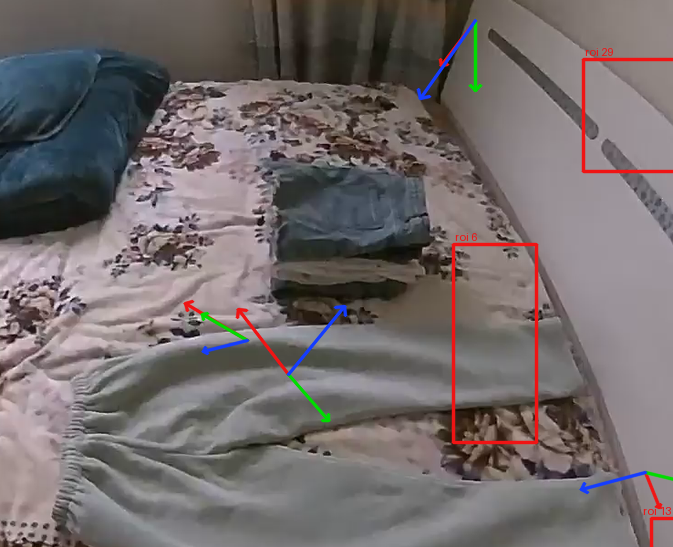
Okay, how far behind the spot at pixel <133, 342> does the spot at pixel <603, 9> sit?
5.4 in
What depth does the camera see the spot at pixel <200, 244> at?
41.5 in
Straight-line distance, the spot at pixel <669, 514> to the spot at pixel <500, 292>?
20.7 in
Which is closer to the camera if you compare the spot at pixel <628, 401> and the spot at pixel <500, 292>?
the spot at pixel <628, 401>
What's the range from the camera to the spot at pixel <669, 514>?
24.8 in
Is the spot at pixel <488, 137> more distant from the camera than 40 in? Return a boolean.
true
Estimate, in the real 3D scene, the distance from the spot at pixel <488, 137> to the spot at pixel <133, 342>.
42.2 in
